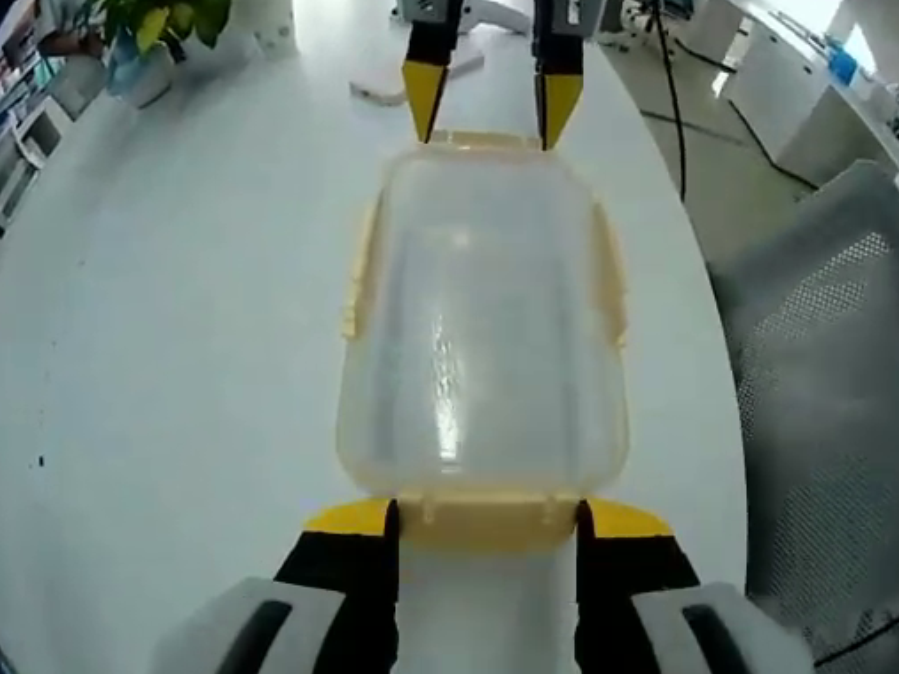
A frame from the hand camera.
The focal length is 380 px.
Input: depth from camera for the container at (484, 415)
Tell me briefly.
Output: 18.0 centimetres from the camera.
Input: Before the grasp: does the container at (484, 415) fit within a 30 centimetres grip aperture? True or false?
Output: True.
